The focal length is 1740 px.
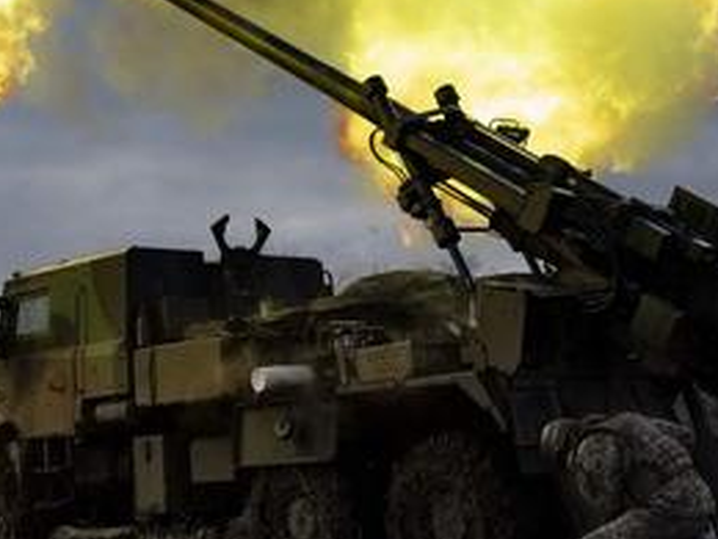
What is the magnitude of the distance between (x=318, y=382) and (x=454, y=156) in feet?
6.17

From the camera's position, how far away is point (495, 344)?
1106cm

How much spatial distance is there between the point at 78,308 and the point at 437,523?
5.35 meters

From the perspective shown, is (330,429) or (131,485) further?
(131,485)

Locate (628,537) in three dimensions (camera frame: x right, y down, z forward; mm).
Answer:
(1173, 1167, 7533)

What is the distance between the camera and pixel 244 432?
1313 centimetres

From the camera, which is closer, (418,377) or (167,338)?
(418,377)

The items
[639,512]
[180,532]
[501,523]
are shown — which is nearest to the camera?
[639,512]

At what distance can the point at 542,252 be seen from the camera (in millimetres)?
11774

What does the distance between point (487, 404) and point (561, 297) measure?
0.90 meters

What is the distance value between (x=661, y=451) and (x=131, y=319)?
312 inches

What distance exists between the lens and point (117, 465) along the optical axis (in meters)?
15.5

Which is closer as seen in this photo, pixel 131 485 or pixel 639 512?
pixel 639 512

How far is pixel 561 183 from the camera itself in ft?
38.4

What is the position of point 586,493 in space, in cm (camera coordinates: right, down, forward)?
(104, 102, 788)

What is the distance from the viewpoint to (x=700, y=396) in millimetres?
12153

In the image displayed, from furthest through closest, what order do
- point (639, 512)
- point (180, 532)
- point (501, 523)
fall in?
point (180, 532), point (501, 523), point (639, 512)

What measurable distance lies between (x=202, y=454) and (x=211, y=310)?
141 cm

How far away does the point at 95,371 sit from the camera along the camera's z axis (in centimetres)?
1518

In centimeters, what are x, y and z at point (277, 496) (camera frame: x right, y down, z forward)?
(-59, 166, 1280)

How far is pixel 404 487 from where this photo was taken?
11.5m

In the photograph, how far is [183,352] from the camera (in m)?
13.9

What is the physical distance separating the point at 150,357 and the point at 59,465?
214cm
